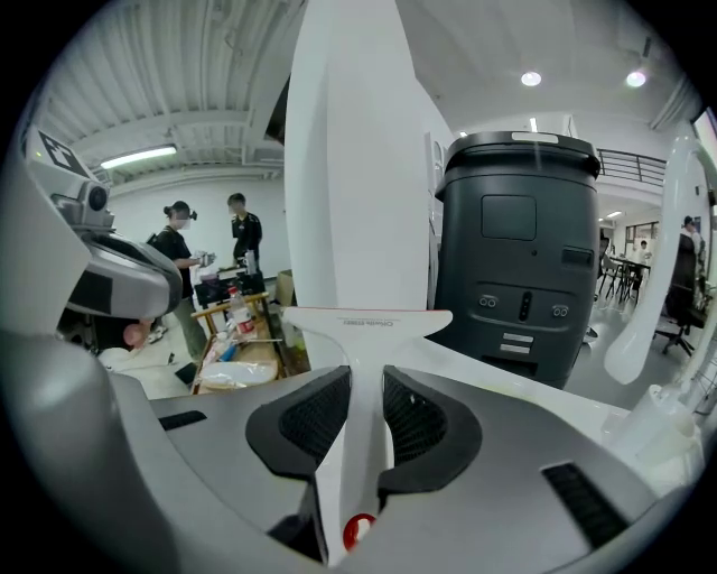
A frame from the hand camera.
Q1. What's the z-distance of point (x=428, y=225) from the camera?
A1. 346 mm

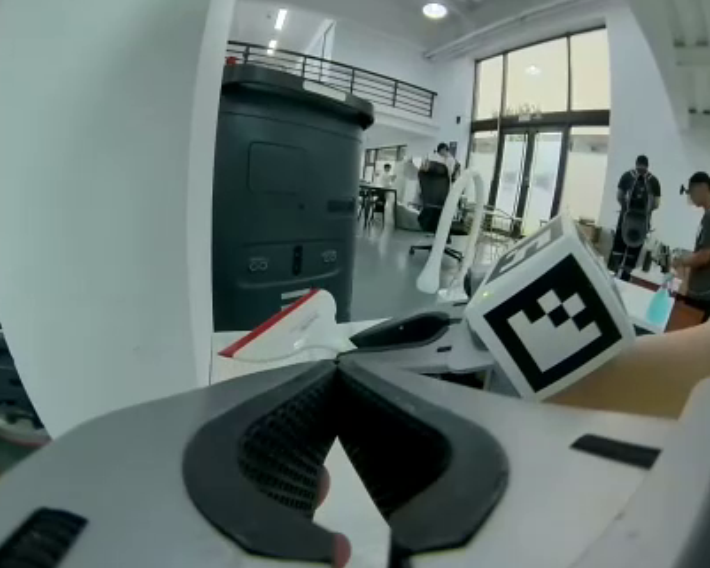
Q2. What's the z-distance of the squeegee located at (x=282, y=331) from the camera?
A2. 219 mm

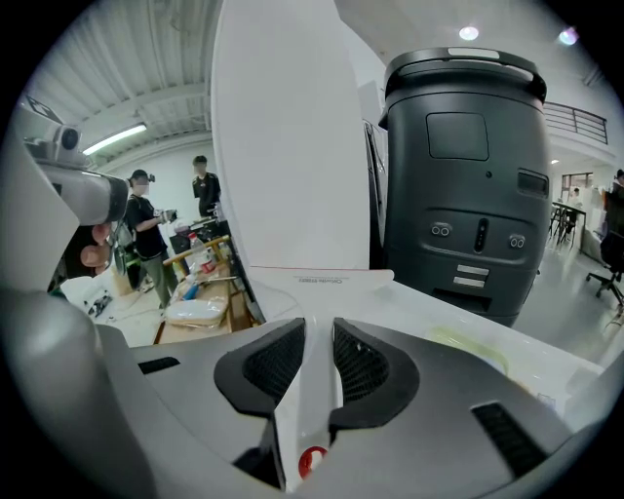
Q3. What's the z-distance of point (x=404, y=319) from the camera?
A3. 175 mm

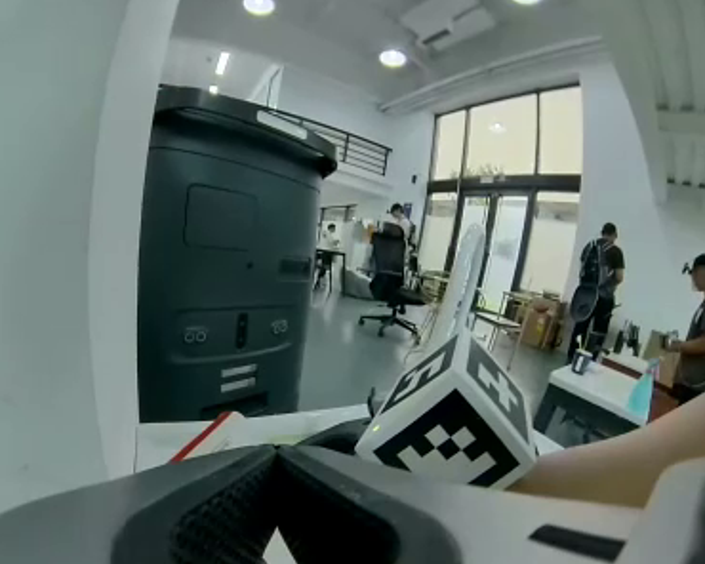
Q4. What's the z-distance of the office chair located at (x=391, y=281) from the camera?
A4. 2899 mm

